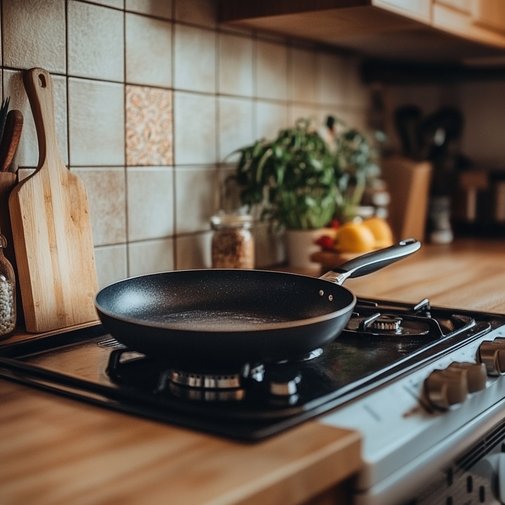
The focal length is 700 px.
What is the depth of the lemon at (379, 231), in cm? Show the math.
Edge pixels: (370, 217), (387, 247)
Real span ≈ 8.1 cm
Span in the image = √((387 - 370)² + (247 - 217)²) = 34 px
Depth = focal length · real span / span in the image = 700 · 8.1 / 34 = 166.8 cm
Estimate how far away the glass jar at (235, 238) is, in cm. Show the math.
Edge pixels: (233, 214), (233, 268)
Real span ≈ 10.8 cm
Span in the image = 268 - 214 = 54 px
Depth = focal length · real span / span in the image = 700 · 10.8 / 54 = 140.0 cm
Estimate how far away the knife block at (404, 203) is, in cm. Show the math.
Edge pixels: (401, 156), (399, 241)
Real span ≈ 24.6 cm
Span in the image = √((401 - 399)² + (241 - 156)²) = 85 px
Depth = focal length · real span / span in the image = 700 · 24.6 / 85 = 202.6 cm
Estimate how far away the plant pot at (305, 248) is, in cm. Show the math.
Edge pixels: (285, 234), (334, 234)
Real span ≈ 11.5 cm
Span in the image = 334 - 285 = 49 px
Depth = focal length · real span / span in the image = 700 · 11.5 / 49 = 164.3 cm
